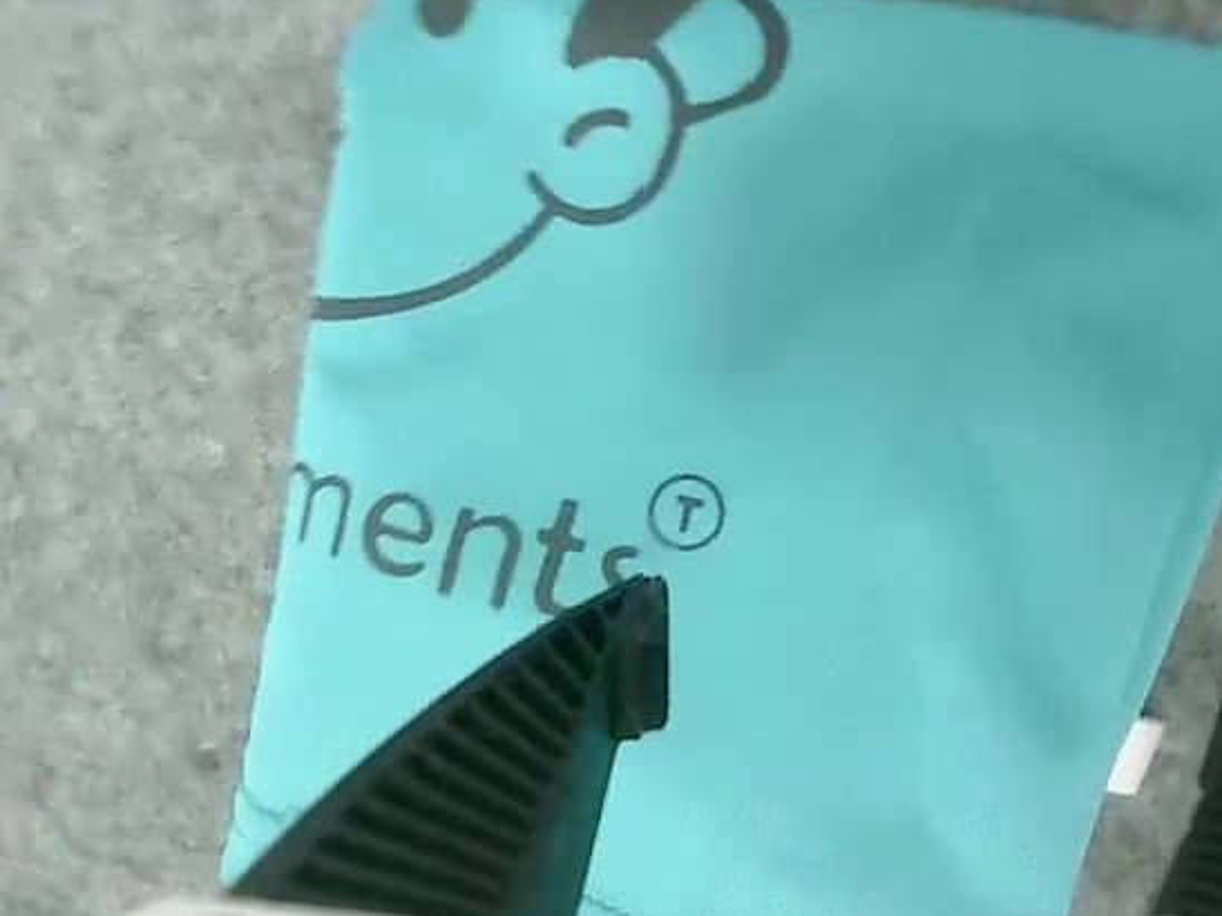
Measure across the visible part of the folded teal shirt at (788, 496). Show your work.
True size ≈ 15.8 cm
Edge pixels: (297, 422), (1198, 558)
Size in the image = √((1198 − 297)² + (558 − 422)²) = 911 px
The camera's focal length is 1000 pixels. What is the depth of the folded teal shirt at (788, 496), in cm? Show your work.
Depth = focal length × true size ÷ size in the image = 1000 × 15.8 ÷ 911 = 17.3 cm
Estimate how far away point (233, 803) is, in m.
0.203
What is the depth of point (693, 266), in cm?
16.8
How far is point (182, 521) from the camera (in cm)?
19.4
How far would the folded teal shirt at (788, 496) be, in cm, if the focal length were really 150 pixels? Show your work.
Depth = focal length × true size ÷ size in the image = 150 × 15.8 ÷ 911 = 2.6 cm
